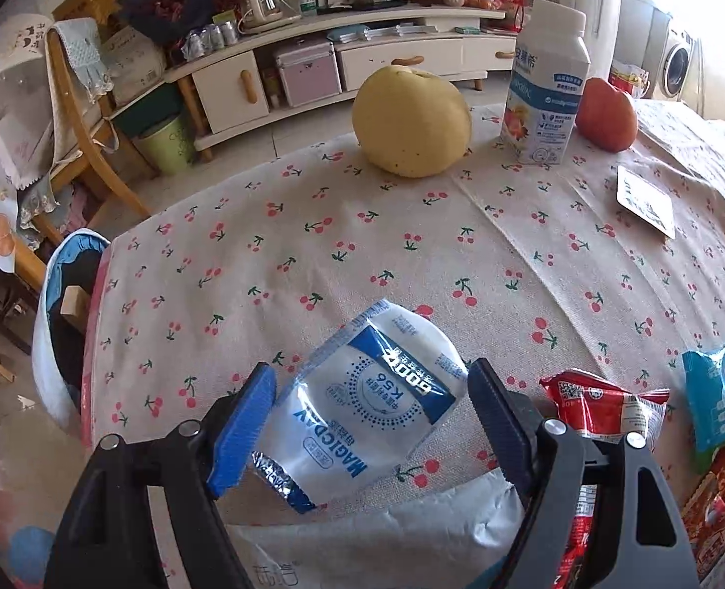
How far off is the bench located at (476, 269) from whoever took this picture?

6.3 in from the camera.

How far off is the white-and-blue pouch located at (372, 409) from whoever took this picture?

4.2 in from the camera.

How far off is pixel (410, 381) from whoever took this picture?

4.3 in from the camera.

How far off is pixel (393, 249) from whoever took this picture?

6.8 in from the camera.

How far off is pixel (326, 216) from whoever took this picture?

7.6 in from the camera.

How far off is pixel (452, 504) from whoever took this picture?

3.5 in from the camera.

